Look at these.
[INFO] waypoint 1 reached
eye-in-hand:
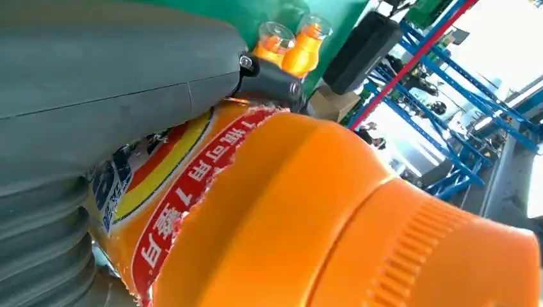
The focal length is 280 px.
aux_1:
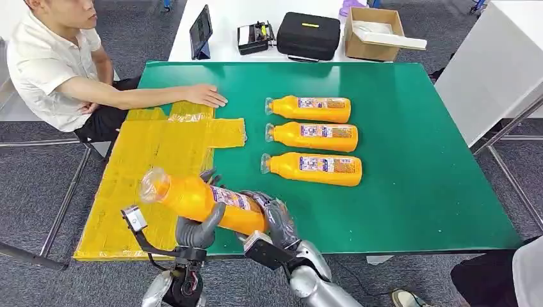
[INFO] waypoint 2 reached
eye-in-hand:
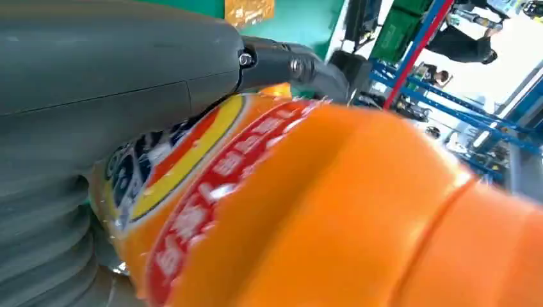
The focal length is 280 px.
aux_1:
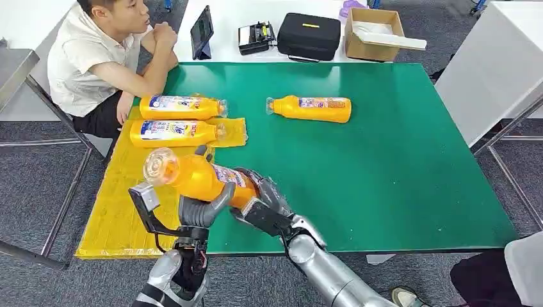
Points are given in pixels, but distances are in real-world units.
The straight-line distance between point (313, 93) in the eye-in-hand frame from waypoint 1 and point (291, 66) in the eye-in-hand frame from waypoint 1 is 51 cm.
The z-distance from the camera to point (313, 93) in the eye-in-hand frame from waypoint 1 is 104 cm.
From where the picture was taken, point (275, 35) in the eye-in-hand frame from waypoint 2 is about 55 cm away.
